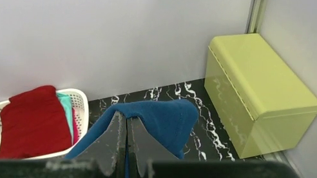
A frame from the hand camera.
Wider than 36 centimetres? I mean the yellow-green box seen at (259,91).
no

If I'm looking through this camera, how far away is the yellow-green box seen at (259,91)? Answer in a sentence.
The distance between the lens and the yellow-green box seen at (259,91) is 56.0 centimetres.

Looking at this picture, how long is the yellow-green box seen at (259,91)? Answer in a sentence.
The overall length of the yellow-green box seen at (259,91) works out to 33.8 centimetres.

